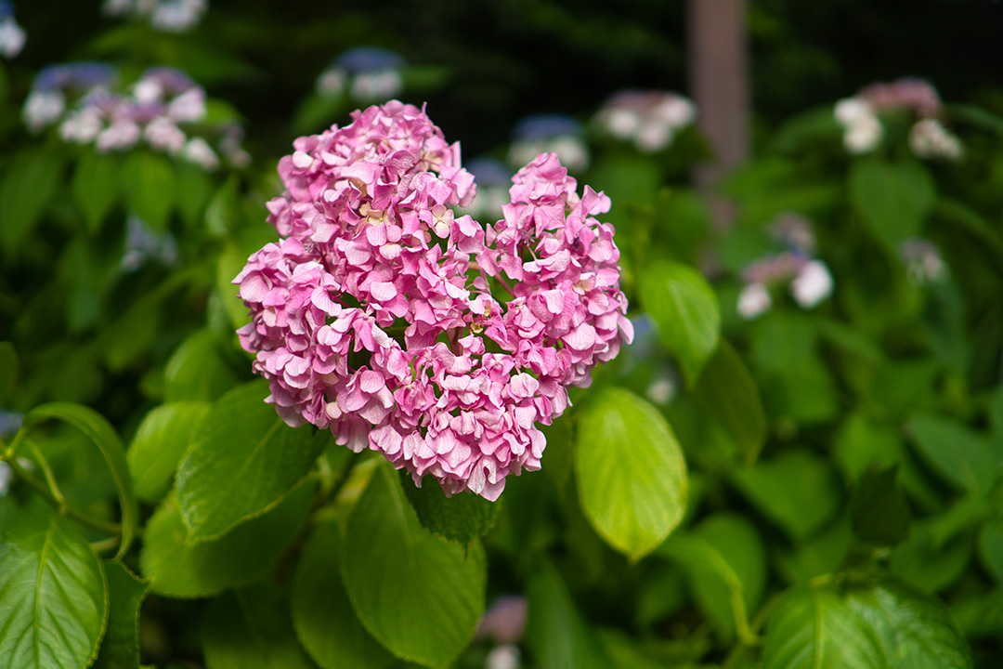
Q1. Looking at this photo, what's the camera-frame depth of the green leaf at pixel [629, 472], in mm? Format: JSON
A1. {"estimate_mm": 475}

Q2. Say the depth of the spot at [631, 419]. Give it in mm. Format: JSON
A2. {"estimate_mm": 488}

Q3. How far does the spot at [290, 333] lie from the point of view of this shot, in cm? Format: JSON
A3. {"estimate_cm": 39.5}

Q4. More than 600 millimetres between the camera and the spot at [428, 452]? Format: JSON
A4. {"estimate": false}

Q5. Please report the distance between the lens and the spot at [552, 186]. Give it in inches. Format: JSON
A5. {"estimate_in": 16.2}

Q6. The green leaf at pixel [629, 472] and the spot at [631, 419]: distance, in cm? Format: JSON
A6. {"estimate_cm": 2.8}

